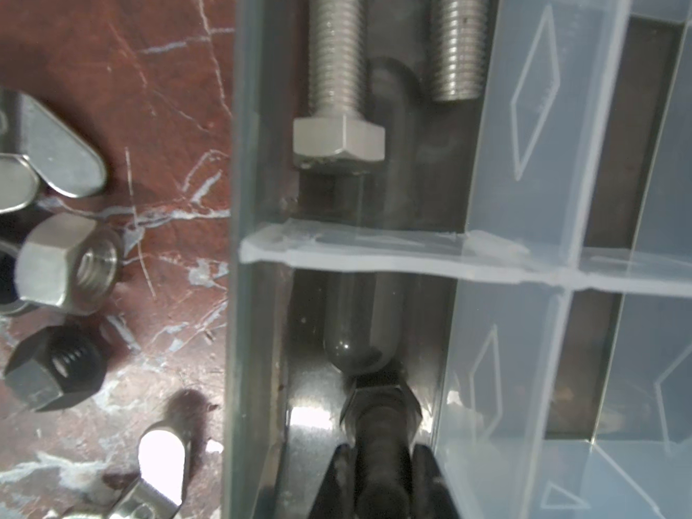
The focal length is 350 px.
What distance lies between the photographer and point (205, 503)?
138mm

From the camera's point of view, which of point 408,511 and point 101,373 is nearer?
point 408,511

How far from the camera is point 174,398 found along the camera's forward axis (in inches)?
5.13

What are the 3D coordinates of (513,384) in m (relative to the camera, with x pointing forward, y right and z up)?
(0.082, 0.041, -0.028)

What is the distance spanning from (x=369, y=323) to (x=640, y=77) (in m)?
0.12

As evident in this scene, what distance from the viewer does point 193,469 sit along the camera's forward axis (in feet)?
0.45

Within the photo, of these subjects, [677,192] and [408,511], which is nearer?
[408,511]

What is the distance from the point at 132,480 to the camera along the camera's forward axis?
136 millimetres

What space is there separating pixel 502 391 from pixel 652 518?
0.07 metres

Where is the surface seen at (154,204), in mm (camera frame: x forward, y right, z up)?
(118, -59, 16)

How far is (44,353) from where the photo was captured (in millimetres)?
108

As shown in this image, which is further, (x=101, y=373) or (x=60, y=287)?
(x=101, y=373)

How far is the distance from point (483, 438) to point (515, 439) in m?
0.02

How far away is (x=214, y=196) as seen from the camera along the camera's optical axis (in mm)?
117

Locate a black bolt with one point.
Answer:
[375,410]

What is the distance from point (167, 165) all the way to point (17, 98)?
0.119ft

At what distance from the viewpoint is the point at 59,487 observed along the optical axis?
0.445 ft

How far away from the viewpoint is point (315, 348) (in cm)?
12.7
